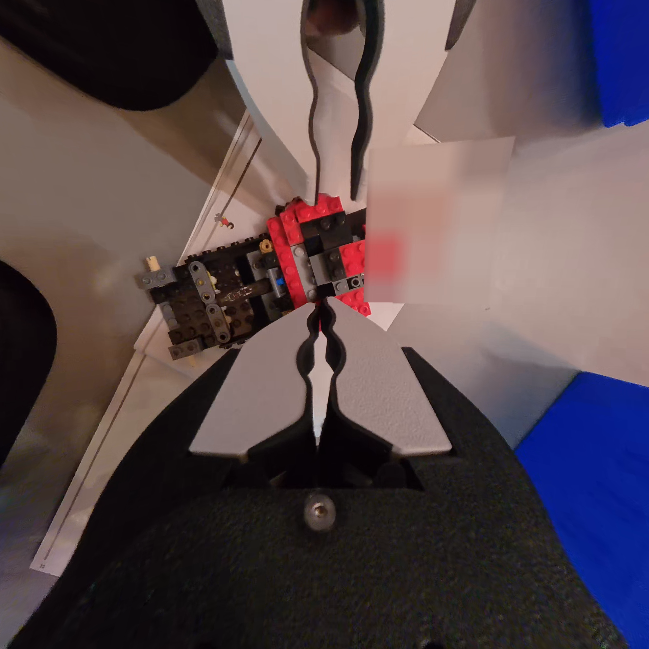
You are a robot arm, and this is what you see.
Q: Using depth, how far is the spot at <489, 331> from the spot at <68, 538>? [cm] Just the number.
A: 32
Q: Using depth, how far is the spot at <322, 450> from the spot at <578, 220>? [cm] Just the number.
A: 22
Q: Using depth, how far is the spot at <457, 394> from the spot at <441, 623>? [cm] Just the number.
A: 5
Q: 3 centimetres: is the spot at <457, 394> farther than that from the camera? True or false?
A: True
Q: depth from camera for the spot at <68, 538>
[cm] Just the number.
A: 19
